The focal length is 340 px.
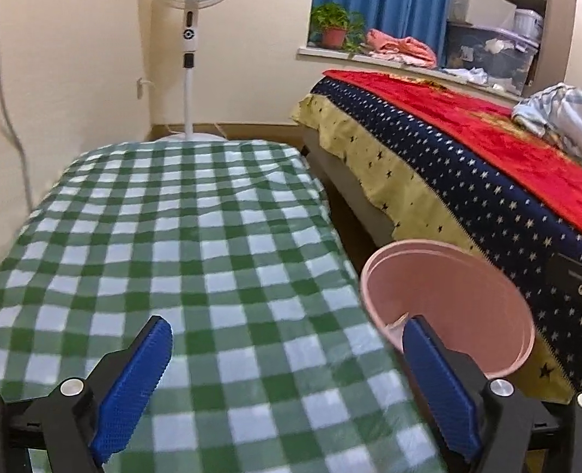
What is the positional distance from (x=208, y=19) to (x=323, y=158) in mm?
915

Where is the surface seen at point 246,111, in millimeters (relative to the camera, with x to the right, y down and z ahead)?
(-229, -642, 1641)

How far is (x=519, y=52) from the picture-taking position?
1723mm

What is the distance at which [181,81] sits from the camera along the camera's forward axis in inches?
57.80

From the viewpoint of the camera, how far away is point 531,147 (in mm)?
576

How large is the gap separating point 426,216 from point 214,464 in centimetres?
54.3

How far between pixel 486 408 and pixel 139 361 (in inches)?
3.76

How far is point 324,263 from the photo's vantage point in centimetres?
39.5

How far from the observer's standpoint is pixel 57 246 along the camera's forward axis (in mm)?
349

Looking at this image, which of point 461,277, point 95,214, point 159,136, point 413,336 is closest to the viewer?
point 413,336

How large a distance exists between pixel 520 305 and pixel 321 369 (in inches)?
12.29

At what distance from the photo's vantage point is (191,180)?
0.56 m

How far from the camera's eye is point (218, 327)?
0.30m

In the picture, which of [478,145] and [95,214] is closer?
[95,214]

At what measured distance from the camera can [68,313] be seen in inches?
10.92

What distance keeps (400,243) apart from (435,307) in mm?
146

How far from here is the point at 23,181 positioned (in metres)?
0.40

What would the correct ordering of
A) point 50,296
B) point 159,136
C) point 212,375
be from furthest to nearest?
point 159,136 > point 50,296 > point 212,375

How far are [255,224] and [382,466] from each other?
331 mm

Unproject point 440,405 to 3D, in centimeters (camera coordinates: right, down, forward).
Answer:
(4.2, 4.8, 8.0)

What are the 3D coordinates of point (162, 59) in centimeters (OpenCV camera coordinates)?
(-62.4, -85.6, 137.7)

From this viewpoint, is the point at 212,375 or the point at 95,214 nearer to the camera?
the point at 212,375

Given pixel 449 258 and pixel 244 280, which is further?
pixel 449 258
